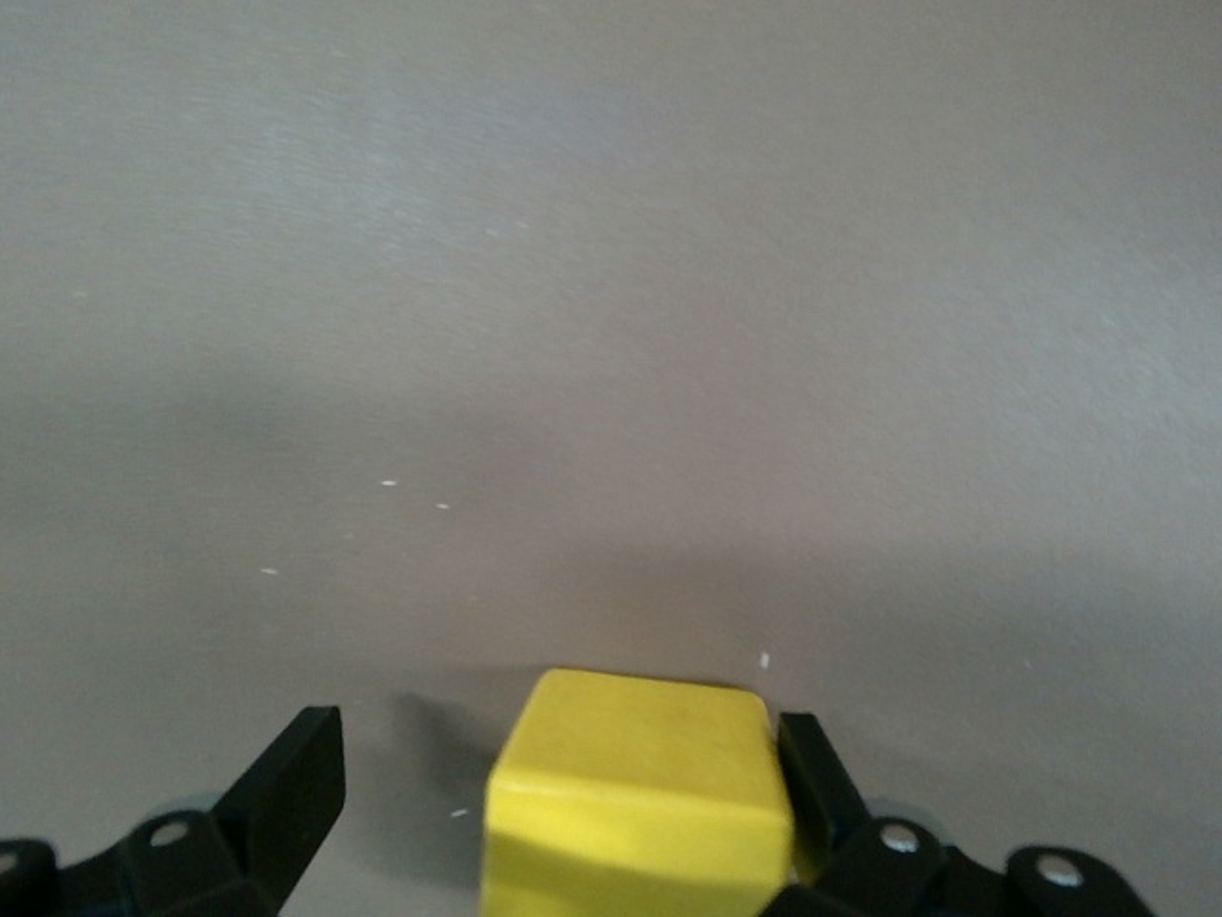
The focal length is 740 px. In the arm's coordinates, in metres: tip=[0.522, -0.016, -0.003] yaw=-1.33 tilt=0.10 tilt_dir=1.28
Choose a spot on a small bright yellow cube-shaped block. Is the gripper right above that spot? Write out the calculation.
Small bright yellow cube-shaped block: pixel (638, 801)
Spot straight below the gripper: (567, 730)
Offset right in the image ≈ 0.018 m
Offset up in the image ≈ 0.010 m (measured parallel to the ground, though from here the point appears below the landing spot)
Image right, in the arm's axes = (cos(yaw), sin(yaw)) = (cos(-1.33), sin(-1.33)) = (0.238, -0.971)
Image up, in the arm's axes = (-sin(yaw), cos(yaw)) = (0.971, 0.238)
Move = offset right · image right + offset up · image up = 0.018 · (0.238, -0.971) + 0.010 · (0.971, 0.238) = (0.014, -0.015) m
Goal = tip + move = (0.522, -0.016) + (0.014, -0.015) = (0.536, -0.031) m
Distance to move = √(0.014² + (-0.015)²) = 0.021 m
Lined up (within 0.02 m)? 0.021 ≥ 0.02, so no
